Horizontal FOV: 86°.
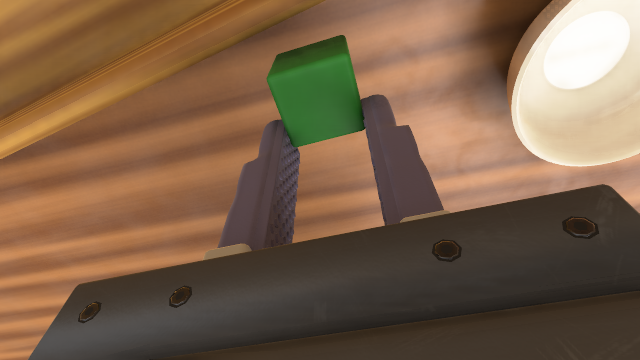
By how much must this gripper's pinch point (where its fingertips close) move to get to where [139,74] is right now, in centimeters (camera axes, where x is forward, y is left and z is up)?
(-0.8, 7.9, 2.1)

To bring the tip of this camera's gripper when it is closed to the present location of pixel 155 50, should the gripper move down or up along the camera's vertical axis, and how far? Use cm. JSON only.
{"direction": "up", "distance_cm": 3.0}

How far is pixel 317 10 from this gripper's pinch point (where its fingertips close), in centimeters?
8.7

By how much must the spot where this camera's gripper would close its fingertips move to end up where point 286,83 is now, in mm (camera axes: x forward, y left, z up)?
(-23, 16, 13)

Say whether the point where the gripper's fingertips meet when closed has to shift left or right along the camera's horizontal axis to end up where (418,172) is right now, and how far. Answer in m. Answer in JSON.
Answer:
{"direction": "right", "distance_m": 0.023}

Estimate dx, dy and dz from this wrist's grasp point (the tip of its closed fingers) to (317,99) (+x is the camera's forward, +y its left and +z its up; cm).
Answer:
(-2.0, 0.5, 0.8)

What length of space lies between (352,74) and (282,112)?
3.0 cm

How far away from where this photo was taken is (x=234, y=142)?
0.823 ft

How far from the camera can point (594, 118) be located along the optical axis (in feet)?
0.708

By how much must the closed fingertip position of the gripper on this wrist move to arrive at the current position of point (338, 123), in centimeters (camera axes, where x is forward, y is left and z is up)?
(-1.4, -0.3, 0.0)

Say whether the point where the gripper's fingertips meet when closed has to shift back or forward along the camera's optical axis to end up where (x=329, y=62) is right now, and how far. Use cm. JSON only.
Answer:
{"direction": "back", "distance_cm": 2.7}

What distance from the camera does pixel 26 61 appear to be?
0.205 meters

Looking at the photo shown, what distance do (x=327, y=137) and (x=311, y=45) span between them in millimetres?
41

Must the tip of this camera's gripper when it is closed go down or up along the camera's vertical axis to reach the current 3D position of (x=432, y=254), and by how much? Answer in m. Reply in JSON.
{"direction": "down", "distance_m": 0.036}

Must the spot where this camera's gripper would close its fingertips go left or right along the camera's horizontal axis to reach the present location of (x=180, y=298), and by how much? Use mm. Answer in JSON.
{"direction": "left", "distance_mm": 31}

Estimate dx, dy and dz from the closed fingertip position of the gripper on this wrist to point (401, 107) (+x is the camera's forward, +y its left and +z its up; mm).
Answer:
(81, -51, 26)

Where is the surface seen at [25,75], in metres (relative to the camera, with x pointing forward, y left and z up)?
(0.210, 0.180, 0.064)

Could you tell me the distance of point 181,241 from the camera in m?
0.317

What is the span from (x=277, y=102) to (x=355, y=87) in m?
0.030

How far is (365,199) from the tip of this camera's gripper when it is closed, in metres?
0.141
